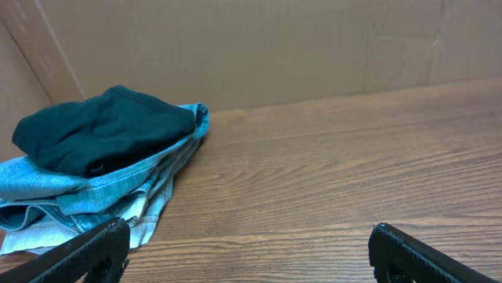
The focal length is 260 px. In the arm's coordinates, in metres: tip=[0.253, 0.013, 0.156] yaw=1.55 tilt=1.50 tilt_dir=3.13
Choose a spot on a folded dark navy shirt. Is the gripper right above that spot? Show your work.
Folded dark navy shirt: pixel (103, 129)
Going straight down, the gripper lands: below the picture
Offset right in the picture ≈ -0.197 m
Offset up in the picture ≈ 0.219 m
Picture right, in the arm's axes = (cos(yaw), sin(yaw)) = (cos(1.55), sin(1.55)) = (0.021, 1.000)
Picture up, in the arm's axes = (-sin(yaw), cos(yaw)) = (-1.000, 0.021)
Move = offset right × picture right + offset up × picture up = -0.197 × (0.021, 1.000) + 0.219 × (-1.000, 0.021) = (-0.223, -0.192) m
New position = tip + move = (0.253, 0.013) + (-0.223, -0.192) = (0.030, -0.179) m
Distance to move = √((-0.223)² + (-0.192)²) = 0.294 m
Lined up (within 0.02 m)? 0.294 ≥ 0.02, so no
